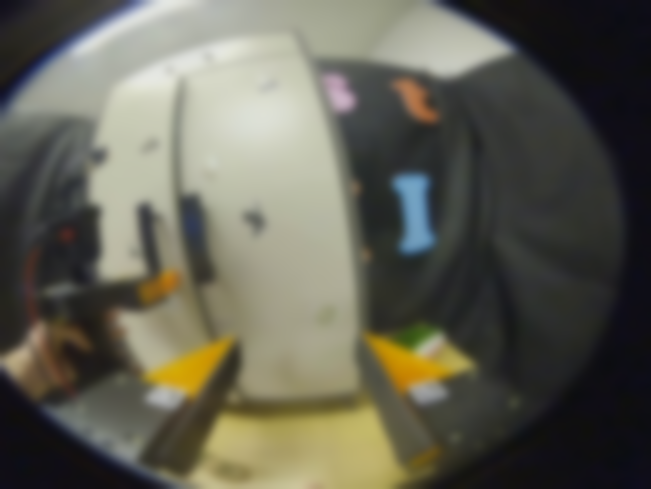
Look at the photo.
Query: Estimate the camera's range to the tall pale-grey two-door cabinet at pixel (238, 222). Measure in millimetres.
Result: 297 mm
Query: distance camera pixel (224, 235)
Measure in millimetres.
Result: 296 mm
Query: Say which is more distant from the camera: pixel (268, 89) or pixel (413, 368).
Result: pixel (268, 89)
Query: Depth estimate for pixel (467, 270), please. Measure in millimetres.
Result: 809 mm
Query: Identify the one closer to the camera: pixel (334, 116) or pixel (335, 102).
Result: pixel (334, 116)
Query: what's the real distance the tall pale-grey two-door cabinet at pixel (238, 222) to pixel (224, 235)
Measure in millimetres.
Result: 31 mm
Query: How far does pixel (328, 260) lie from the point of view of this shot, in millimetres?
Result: 320 mm
